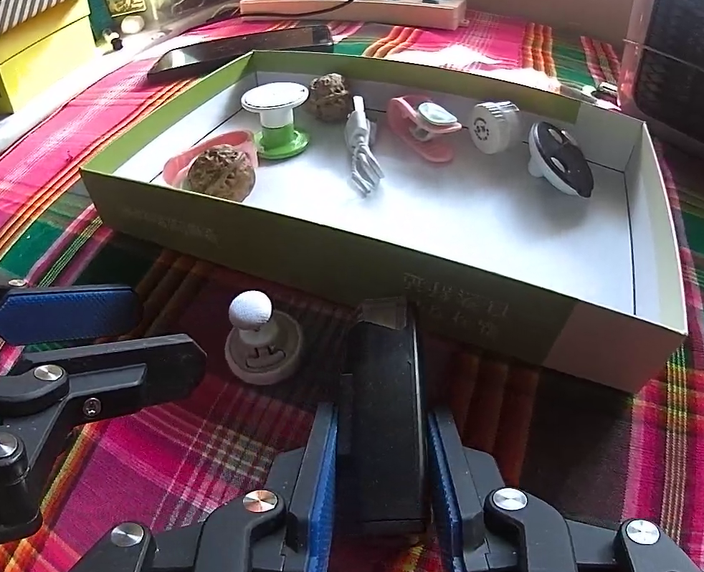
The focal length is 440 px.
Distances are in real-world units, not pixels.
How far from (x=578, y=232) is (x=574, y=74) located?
23.2 cm

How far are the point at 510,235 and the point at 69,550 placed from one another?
0.664 ft

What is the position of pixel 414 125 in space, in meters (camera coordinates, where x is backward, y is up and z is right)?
(-0.218, 0.084, 0.031)

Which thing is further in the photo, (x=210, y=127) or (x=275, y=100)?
(x=210, y=127)

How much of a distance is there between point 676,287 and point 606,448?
0.06m

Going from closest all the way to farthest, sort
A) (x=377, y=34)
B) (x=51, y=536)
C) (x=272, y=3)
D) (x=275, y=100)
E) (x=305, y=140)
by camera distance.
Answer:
(x=51, y=536), (x=275, y=100), (x=305, y=140), (x=377, y=34), (x=272, y=3)

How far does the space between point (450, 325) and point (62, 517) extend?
145mm

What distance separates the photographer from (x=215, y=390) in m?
0.14

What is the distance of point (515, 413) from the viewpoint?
0.416 feet

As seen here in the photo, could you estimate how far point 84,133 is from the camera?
0.911 feet

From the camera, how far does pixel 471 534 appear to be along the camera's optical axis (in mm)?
68

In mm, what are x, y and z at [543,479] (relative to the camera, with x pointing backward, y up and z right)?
(-112, -57, 56)

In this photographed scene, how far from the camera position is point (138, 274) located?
174mm

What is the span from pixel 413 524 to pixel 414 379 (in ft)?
0.12

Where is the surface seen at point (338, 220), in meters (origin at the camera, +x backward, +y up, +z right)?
(-0.185, 0.028, -0.006)

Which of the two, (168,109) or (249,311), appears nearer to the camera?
(249,311)

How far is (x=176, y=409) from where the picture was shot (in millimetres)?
133

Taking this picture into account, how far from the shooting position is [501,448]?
0.393 ft

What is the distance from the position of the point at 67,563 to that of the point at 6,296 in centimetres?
8.6

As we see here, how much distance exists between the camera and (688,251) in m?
0.17

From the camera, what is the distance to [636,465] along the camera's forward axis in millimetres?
110

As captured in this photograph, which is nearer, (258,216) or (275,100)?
(258,216)

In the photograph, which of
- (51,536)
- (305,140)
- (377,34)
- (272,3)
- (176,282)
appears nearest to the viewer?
(51,536)
